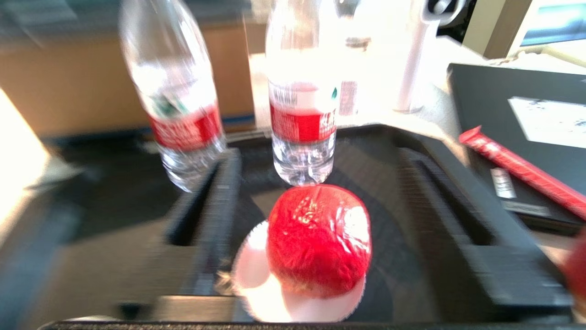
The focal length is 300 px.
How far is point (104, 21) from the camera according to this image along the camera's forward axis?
0.304 m

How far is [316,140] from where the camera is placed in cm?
29.4

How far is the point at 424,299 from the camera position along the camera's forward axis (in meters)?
0.240

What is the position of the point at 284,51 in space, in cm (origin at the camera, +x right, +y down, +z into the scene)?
(-0.7, -9.3, 24.2)

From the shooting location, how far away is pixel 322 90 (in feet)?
0.858

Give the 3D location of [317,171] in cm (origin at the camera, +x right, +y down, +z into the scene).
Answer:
(2.7, 0.8, 32.1)

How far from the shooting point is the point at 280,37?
0.780ft

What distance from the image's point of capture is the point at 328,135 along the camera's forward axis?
30.1 centimetres

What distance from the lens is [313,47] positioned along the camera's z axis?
240mm

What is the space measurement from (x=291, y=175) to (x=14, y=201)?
31.0 centimetres

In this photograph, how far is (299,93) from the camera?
0.259 metres

